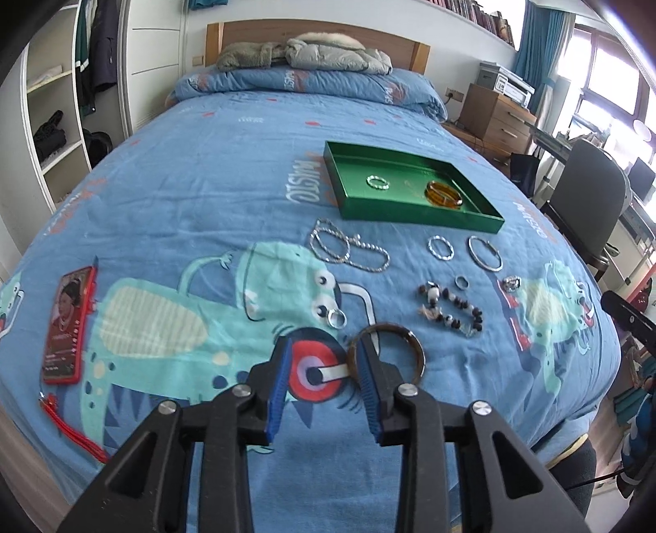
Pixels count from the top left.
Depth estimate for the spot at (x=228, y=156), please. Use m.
approx. 0.425m

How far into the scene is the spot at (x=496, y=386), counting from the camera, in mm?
approx. 203mm

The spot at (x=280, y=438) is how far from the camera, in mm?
approx. 163mm

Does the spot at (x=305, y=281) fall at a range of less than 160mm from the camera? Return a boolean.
false

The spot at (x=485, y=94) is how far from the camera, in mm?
approx. 1221mm

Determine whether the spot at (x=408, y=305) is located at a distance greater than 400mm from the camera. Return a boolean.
false

